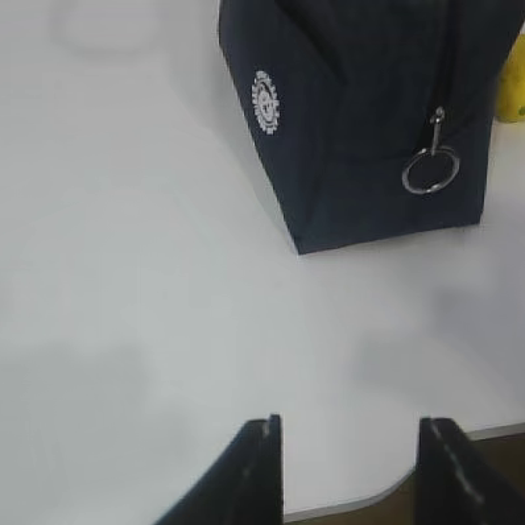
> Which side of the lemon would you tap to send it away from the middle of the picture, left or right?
Left
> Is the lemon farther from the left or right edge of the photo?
Left
